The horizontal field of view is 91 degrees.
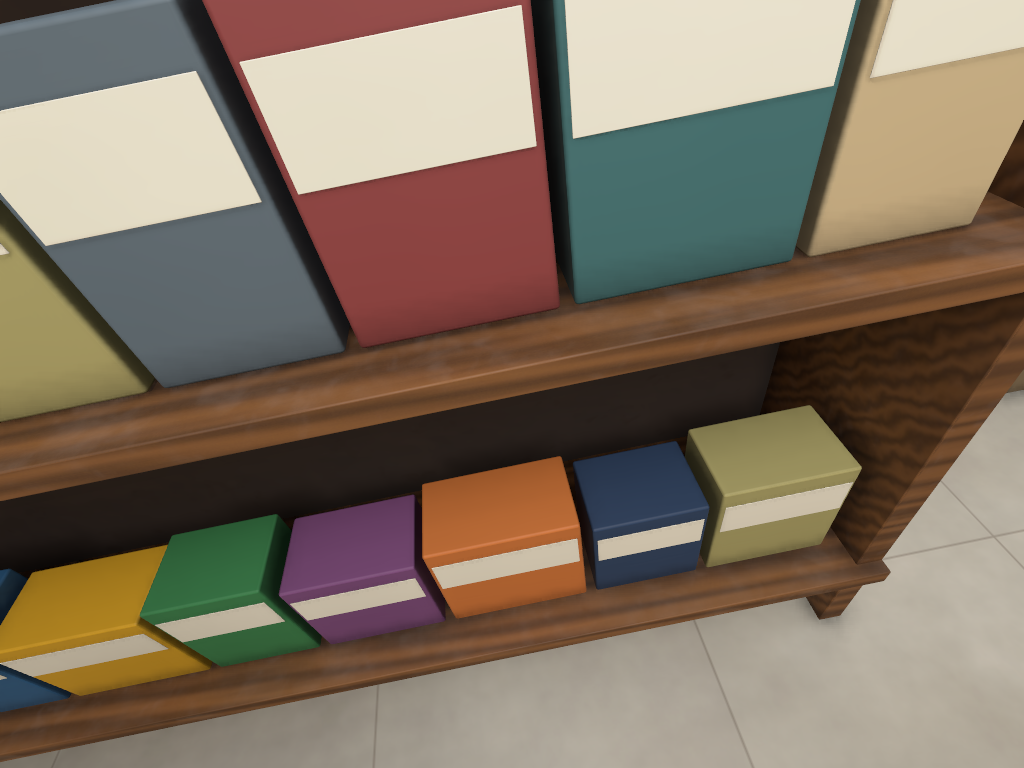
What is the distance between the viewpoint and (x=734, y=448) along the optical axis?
69.7 centimetres

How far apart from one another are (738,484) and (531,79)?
555mm

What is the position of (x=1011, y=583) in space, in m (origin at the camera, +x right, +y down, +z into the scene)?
(0.894, 0.357, 0.893)

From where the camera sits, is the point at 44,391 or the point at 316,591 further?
the point at 316,591

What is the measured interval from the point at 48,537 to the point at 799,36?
1289 mm

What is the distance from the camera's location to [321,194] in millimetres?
327

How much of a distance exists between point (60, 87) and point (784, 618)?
1.138 meters

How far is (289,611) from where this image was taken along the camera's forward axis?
71.0cm

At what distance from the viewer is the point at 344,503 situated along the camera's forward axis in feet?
3.169

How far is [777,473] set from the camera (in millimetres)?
659

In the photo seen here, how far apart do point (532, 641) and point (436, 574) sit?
19.4 centimetres

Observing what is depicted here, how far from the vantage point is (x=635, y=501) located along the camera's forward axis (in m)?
0.682

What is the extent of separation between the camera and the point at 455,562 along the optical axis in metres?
0.664

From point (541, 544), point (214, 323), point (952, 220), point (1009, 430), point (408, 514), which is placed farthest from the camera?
point (1009, 430)

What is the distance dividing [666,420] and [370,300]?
0.690 metres

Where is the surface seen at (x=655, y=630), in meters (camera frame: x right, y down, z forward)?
(0.265, 0.456, 0.923)

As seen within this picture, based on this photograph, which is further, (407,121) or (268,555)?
(268,555)

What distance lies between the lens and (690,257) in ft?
1.305

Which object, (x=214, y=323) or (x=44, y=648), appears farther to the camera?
(x=44, y=648)

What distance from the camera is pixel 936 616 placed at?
0.873 meters

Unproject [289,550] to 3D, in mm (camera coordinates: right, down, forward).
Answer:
(-315, 236, 706)

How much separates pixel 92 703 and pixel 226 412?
746 millimetres

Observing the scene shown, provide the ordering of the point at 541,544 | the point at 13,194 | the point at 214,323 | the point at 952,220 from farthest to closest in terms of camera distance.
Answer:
the point at 541,544
the point at 952,220
the point at 214,323
the point at 13,194
